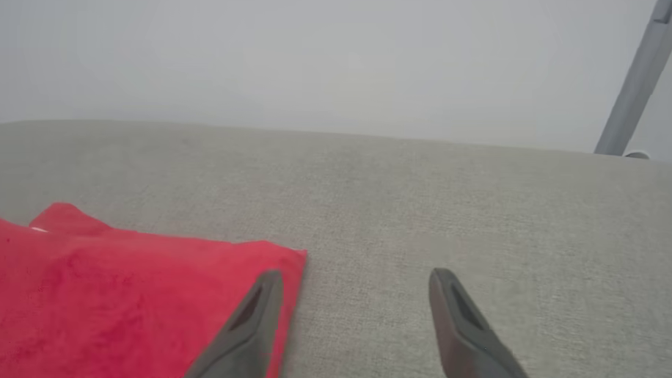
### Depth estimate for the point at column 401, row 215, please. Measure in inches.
It's about 11.4 in away.

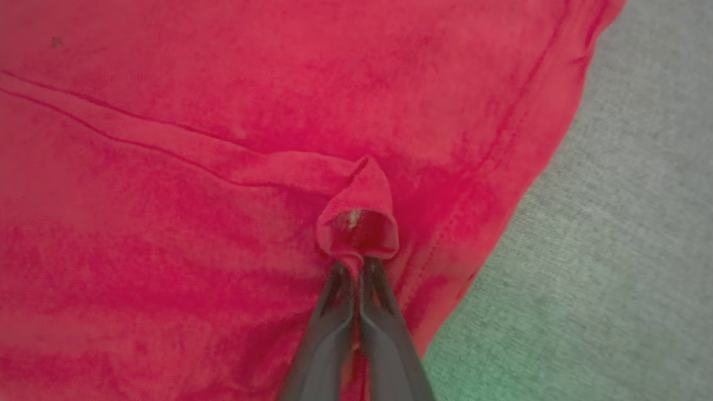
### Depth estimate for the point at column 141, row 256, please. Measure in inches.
It's about 3.7 in away.

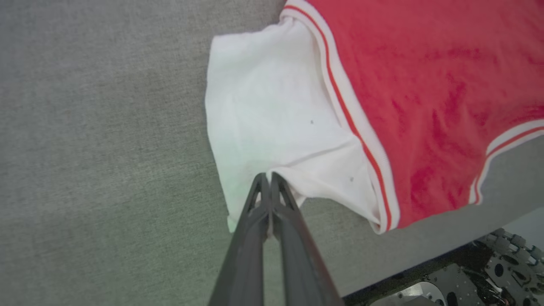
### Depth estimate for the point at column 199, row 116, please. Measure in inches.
It's about 4.8 in away.

